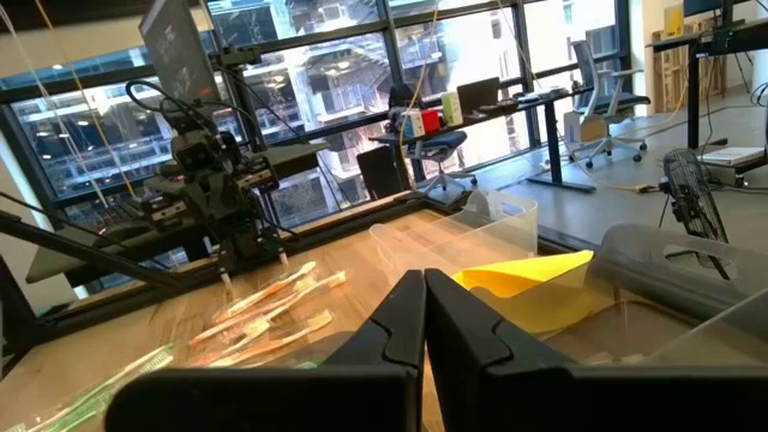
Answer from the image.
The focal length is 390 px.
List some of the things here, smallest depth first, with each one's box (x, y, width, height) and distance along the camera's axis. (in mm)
- yellow plastic bowl: [454, 251, 139, 83], 358 mm
- clear plastic bin: [370, 191, 168, 93], 495 mm
- black monitor: [139, 0, 81, 103], 961 mm
- black fan: [660, 149, 70, 131], 1639 mm
- black desk: [646, 19, 122, 130], 2293 mm
- red box: [421, 109, 19, 24], 2565 mm
- black desk: [370, 88, 225, 105], 2659 mm
- laptop: [457, 77, 43, 38], 2759 mm
- laptop: [702, 148, 64, 19], 2787 mm
- office chair: [407, 131, 71, 63], 2886 mm
- office chair: [571, 41, 79, 127], 3555 mm

